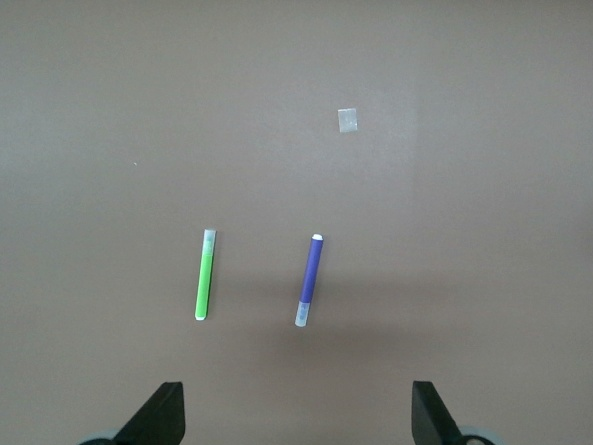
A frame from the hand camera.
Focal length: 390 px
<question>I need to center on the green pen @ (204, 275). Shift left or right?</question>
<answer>left</answer>
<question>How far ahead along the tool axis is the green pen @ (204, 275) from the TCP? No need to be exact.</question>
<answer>39 cm</answer>
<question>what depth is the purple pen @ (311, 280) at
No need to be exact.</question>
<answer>54 cm</answer>
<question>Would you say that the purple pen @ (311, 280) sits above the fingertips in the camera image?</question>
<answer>yes</answer>
